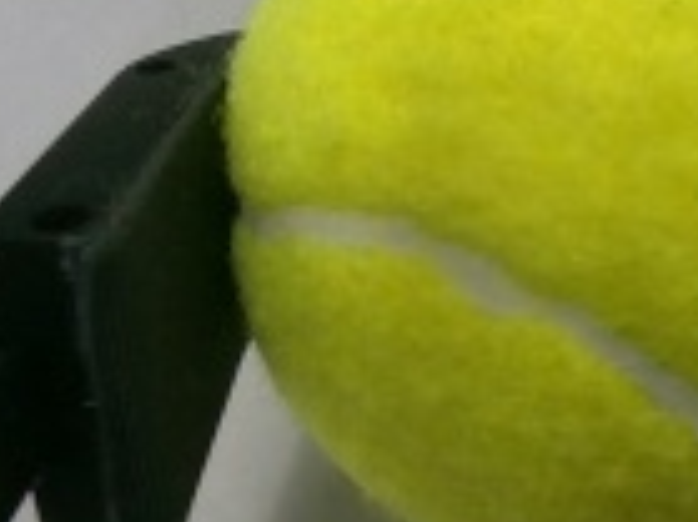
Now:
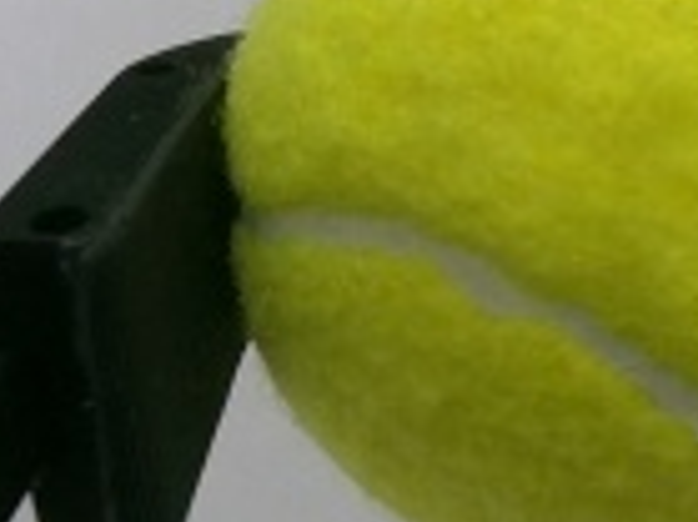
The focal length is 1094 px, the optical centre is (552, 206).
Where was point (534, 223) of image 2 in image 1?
moved
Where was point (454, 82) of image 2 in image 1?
moved
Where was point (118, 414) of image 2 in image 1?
on the gripper
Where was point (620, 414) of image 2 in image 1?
moved
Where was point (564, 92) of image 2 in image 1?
moved
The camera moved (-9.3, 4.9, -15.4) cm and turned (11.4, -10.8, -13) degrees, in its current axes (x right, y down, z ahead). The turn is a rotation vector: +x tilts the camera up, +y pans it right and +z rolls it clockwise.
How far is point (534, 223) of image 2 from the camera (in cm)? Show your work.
In image 1: it moved, so can't triangulate
Estimated depth ~ 5.7 cm
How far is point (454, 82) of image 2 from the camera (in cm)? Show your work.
In image 1: it moved, so can't triangulate
Estimated depth ~ 5.8 cm
